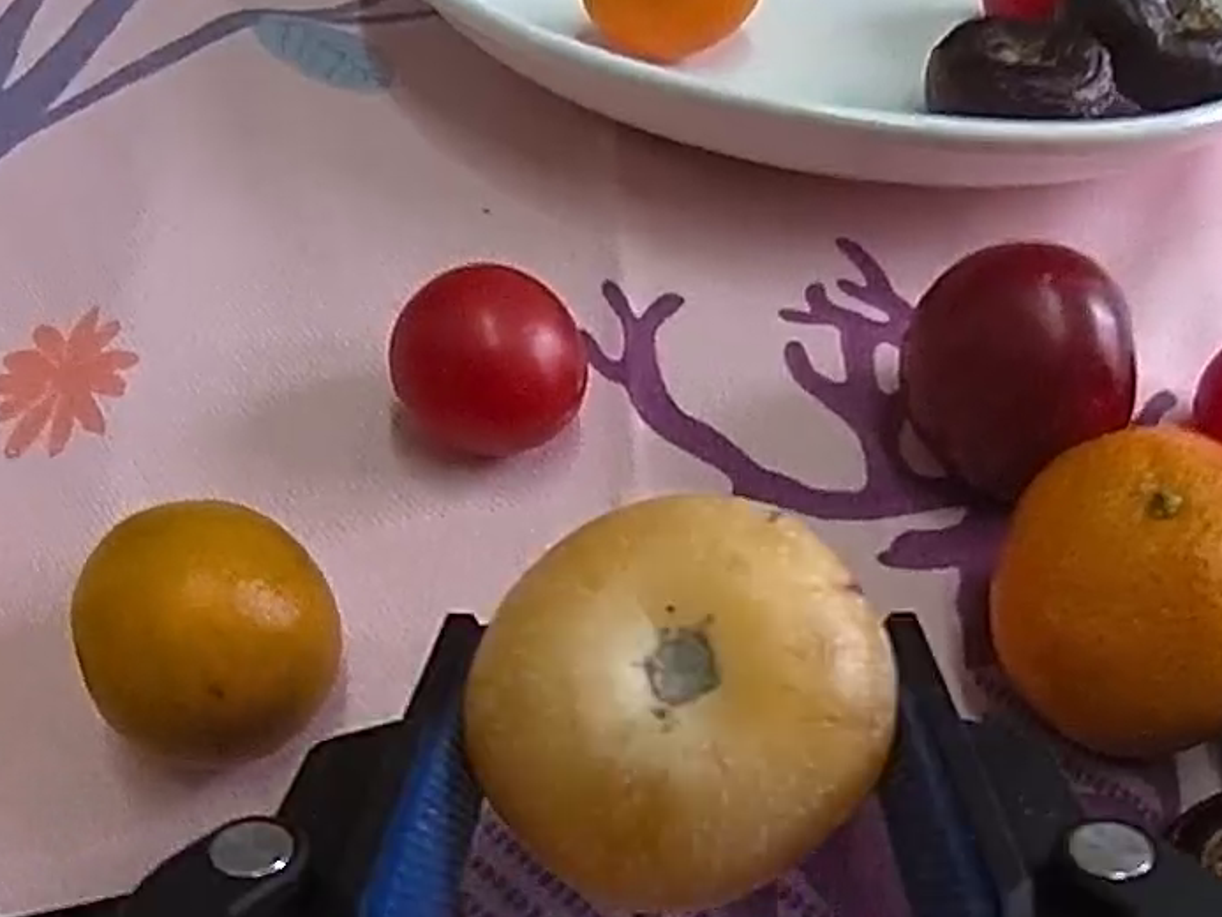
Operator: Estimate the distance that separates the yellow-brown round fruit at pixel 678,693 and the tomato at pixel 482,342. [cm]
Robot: About 7.8 centimetres.
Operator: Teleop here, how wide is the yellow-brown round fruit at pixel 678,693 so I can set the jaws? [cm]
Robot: Maybe 4.1 centimetres.
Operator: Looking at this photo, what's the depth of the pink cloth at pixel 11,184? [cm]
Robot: I'd estimate 21.5 centimetres.
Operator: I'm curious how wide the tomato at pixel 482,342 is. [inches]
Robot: Around 1.2 inches across.
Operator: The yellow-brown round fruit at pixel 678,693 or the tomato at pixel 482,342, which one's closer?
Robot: The yellow-brown round fruit sits closer.
